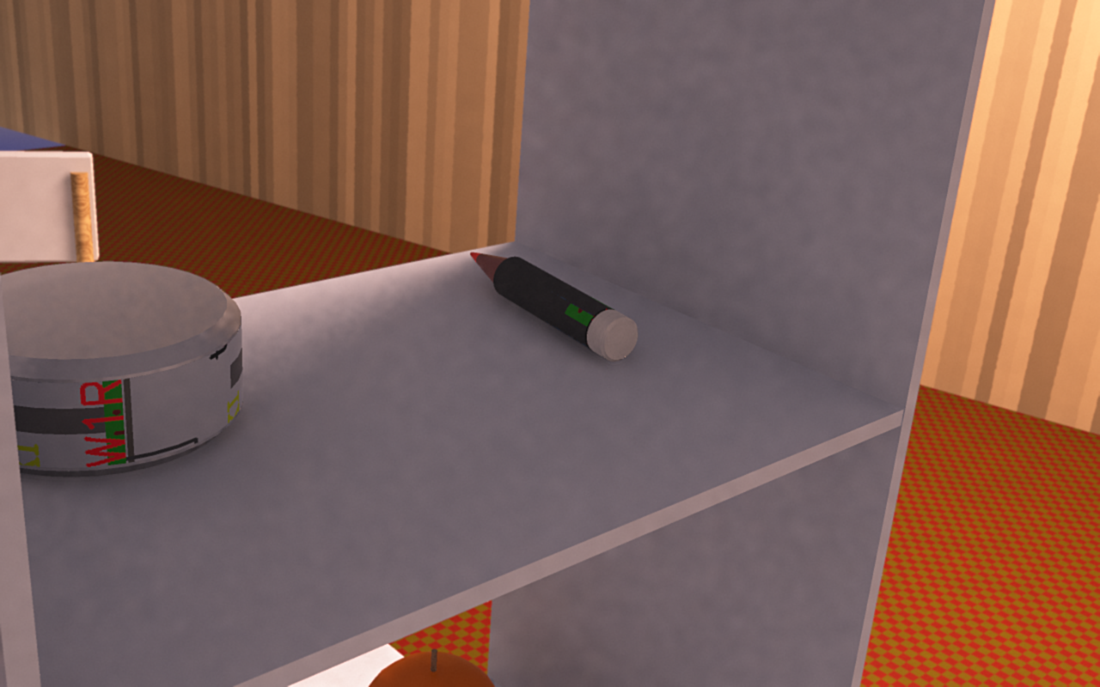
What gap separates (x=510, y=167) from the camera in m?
4.195

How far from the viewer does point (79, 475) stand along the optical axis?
1.153 ft

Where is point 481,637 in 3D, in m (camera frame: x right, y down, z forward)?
(-0.127, 0.548, 2.412)

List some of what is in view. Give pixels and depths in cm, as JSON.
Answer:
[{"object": "can", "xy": [118, 365], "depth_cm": 34.2}]

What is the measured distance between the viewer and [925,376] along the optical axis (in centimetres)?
364.7

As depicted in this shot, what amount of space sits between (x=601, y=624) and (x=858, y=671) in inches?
5.40

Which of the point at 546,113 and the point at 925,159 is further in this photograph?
the point at 546,113

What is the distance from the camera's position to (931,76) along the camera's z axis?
399 millimetres

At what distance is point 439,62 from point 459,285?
3.830 m

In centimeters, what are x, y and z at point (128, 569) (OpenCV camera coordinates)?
(-10.2, 5.5, 31.3)

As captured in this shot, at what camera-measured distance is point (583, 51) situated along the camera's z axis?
51.2cm

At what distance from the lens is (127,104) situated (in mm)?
5078

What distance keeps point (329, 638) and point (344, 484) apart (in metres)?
0.071

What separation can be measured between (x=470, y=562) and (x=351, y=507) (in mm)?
41

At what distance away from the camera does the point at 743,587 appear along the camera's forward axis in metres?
0.507

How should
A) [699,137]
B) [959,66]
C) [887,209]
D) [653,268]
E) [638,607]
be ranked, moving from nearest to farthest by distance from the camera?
1. [959,66]
2. [887,209]
3. [699,137]
4. [653,268]
5. [638,607]

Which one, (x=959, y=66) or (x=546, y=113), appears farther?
(x=546, y=113)

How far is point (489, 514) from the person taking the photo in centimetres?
35.0
